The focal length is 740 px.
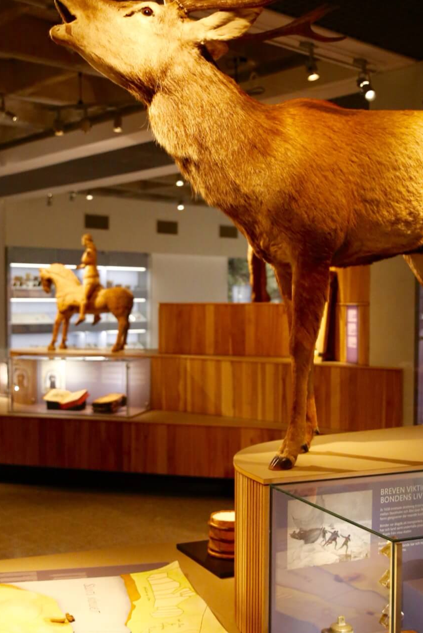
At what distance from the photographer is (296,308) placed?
2117 mm

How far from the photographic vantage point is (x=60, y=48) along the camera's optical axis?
5682 mm

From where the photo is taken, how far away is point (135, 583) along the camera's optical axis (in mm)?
2426

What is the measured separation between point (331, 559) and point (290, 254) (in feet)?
2.72

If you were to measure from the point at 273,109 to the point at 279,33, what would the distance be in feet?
0.87

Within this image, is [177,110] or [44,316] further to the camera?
[44,316]

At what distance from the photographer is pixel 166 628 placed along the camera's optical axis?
2092 mm

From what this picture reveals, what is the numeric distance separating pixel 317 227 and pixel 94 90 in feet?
17.4

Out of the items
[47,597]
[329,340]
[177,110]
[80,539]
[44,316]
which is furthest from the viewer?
[44,316]

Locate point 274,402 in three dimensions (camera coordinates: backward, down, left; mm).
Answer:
(-5651, 656, -477)

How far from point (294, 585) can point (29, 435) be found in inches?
170

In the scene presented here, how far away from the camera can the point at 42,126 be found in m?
7.63

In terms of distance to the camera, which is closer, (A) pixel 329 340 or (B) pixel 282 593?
(B) pixel 282 593

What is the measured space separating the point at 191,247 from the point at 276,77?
23.4ft

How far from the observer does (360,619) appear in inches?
71.7

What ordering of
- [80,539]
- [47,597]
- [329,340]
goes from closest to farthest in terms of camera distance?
[47,597], [80,539], [329,340]

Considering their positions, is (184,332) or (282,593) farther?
(184,332)

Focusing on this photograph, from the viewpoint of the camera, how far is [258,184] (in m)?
2.02

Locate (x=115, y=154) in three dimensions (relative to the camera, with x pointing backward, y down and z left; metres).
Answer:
(-8.11, -1.79, 1.06)

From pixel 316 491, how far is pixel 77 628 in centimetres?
79

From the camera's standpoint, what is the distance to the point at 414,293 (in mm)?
5501

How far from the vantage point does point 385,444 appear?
8.61ft

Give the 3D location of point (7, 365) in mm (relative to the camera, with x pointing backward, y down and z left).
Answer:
(-6309, 427, 1768)
